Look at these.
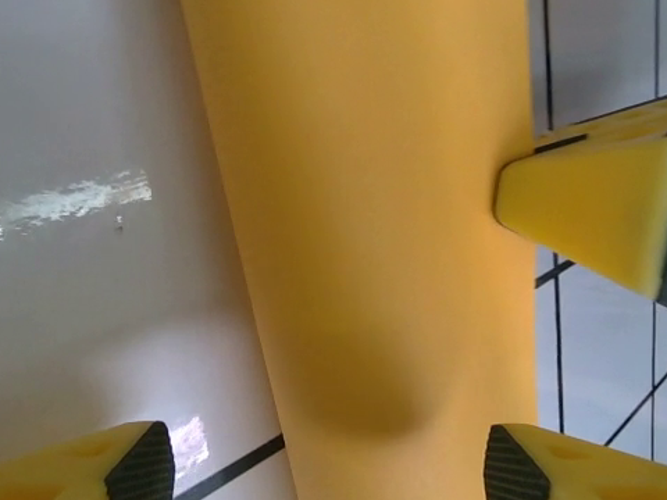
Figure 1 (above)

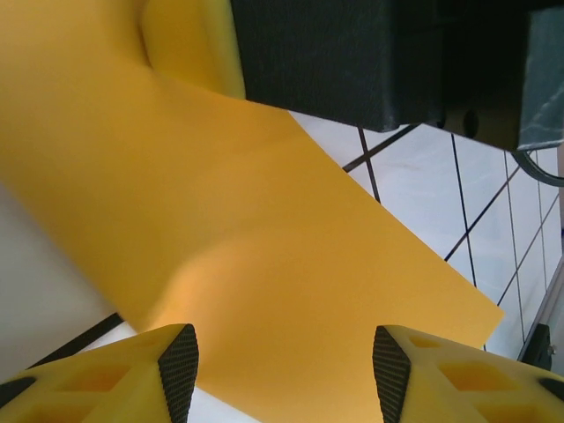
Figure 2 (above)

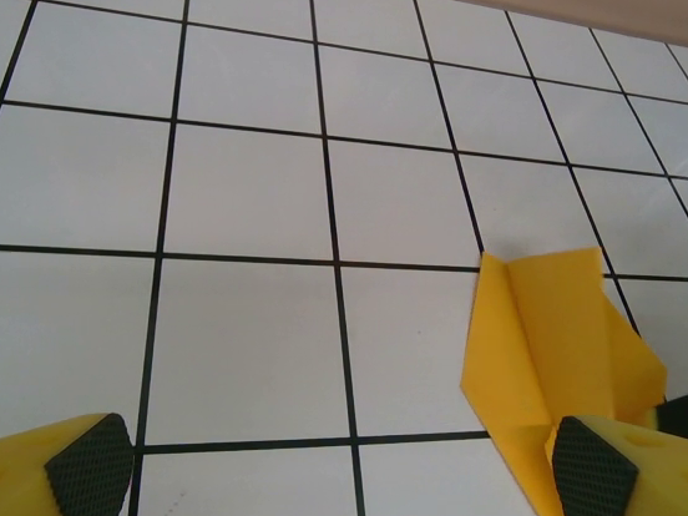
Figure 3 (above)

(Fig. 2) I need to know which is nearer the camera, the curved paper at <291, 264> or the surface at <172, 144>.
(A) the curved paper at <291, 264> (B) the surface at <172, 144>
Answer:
(B) the surface at <172, 144>
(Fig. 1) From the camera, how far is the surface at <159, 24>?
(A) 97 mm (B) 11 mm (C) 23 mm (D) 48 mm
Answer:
(A) 97 mm
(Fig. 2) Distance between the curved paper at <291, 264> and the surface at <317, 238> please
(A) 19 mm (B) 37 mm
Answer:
(A) 19 mm
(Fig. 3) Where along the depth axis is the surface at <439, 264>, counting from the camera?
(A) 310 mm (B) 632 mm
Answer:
(A) 310 mm
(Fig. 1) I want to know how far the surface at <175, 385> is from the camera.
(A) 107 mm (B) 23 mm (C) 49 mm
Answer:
(A) 107 mm
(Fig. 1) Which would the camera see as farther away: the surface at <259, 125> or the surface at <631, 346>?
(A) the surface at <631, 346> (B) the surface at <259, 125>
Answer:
(A) the surface at <631, 346>
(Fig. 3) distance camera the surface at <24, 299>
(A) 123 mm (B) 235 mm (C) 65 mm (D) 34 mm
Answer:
(B) 235 mm
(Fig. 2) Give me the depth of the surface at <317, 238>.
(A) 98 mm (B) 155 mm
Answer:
(B) 155 mm
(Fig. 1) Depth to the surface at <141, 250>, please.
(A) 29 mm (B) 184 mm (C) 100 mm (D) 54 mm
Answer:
(C) 100 mm
